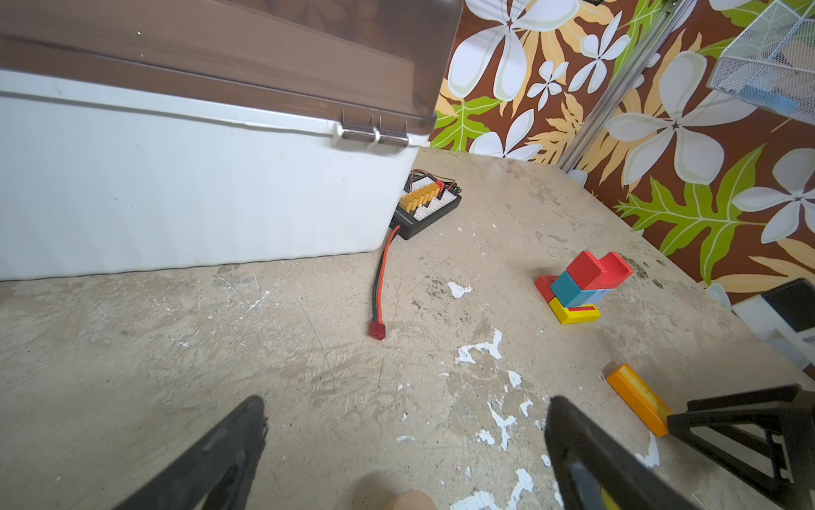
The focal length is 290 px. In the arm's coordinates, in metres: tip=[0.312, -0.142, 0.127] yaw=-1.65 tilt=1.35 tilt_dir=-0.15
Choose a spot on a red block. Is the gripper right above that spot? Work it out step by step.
Red block: pixel (595, 275)
Where the gripper would land: (342, 504)
Offset right in the picture ≈ 0.228 m
Offset up in the picture ≈ 0.176 m
Picture right, in the arm's axes = (cos(yaw), sin(yaw)) = (cos(-1.65), sin(-1.65)) = (-0.079, -0.997)
Picture up, in the arm's axes = (-sin(yaw), cos(yaw)) = (0.997, -0.079)
Move = offset right × picture right + offset up × picture up = 0.228 × (-0.079, -0.997) + 0.176 × (0.997, -0.079) = (0.157, -0.241) m
Target = tip + move = (0.312, -0.142) + (0.157, -0.241) = (0.469, -0.383) m
Distance to move = √(0.157² + (-0.241)²) = 0.288 m
Lined up (within 0.02 m)? 0.288 ≥ 0.02, so no
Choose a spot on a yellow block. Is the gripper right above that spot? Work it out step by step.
Yellow block: pixel (584, 314)
Where the gripper would land: (342, 504)
Offset right in the picture ≈ 0.256 m
Offset up in the picture ≈ 0.174 m
Picture right, in the arm's axes = (cos(yaw), sin(yaw)) = (cos(-1.65), sin(-1.65)) = (-0.079, -0.997)
Picture up, in the arm's axes = (-sin(yaw), cos(yaw)) = (0.997, -0.079)
Move = offset right × picture right + offset up × picture up = 0.256 × (-0.079, -0.997) + 0.174 × (0.997, -0.079) = (0.153, -0.269) m
Target = tip + move = (0.312, -0.142) + (0.153, -0.269) = (0.465, -0.411) m
Distance to move = √(0.153² + (-0.269)²) = 0.309 m
Lined up (within 0.02 m)? 0.309 ≥ 0.02, so no
